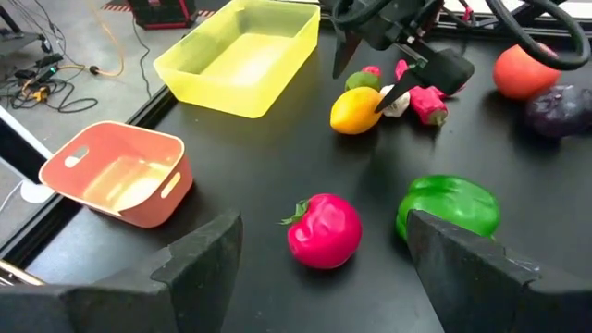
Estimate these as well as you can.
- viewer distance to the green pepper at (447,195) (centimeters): 25.9
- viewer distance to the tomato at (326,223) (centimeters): 25.6
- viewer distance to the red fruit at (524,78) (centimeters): 38.2
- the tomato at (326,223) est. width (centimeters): 6.7
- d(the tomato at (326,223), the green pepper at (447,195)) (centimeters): 10.8
